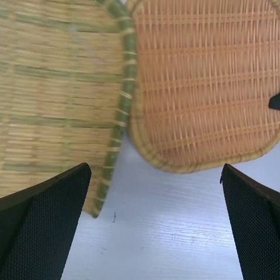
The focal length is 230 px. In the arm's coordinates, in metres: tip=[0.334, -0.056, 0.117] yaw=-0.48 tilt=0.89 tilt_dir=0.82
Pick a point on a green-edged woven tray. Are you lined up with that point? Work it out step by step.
Green-edged woven tray: at (41, 99)
Where the gripper would land if it went straight down: (128, 154)
Gap right in the image ≈ -0.083 m
Gap up in the image ≈ 0.054 m
Image right, in the arm's axes = (cos(yaw), sin(yaw)) = (cos(-0.48), sin(-0.48)) = (0.887, -0.462)
Image up, in the arm's axes = (-sin(yaw), cos(yaw)) = (0.462, 0.887)
Move = gap right × image right + gap up × image up = -0.083 × (0.887, -0.462) + 0.054 × (0.462, 0.887) = (-0.049, 0.086) m
Target = tip + move = (0.334, -0.056) + (-0.049, 0.086) = (0.285, 0.030) m
Distance to move = √((-0.049)² + 0.086²) = 0.099 m
Lined up (within 0.02 m)? 0.099 ≥ 0.02, so no
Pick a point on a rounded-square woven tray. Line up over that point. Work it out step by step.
Rounded-square woven tray: at (211, 81)
Where the gripper would land if it went straight down: (128, 154)
Gap right in the image ≈ 0.089 m
Gap up in the image ≈ 0.082 m
Image right, in the arm's axes = (cos(yaw), sin(yaw)) = (cos(-0.48), sin(-0.48)) = (0.887, -0.462)
Image up, in the arm's axes = (-sin(yaw), cos(yaw)) = (0.462, 0.887)
Move = gap right × image right + gap up × image up = 0.089 × (0.887, -0.462) + 0.082 × (0.462, 0.887) = (0.117, 0.032) m
Target = tip + move = (0.334, -0.056) + (0.117, 0.032) = (0.451, -0.024) m
Distance to move = √(0.117² + 0.032²) = 0.121 m
Lined up to begin with (within 0.02 m)? 0.121 ≥ 0.02, so no
